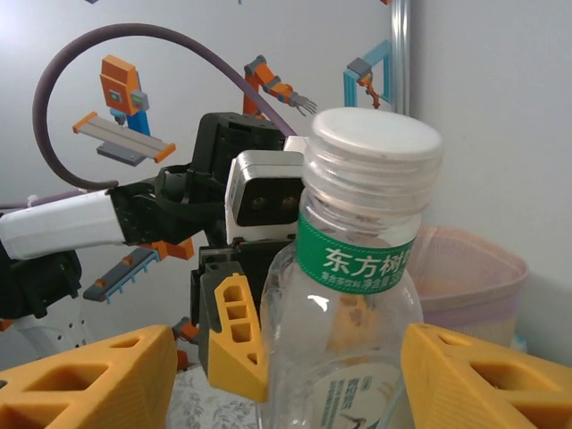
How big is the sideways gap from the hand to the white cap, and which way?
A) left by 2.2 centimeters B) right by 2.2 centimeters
B) right by 2.2 centimeters
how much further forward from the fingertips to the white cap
1.9 centimeters
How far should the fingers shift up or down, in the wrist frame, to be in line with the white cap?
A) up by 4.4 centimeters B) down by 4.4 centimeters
A) up by 4.4 centimeters
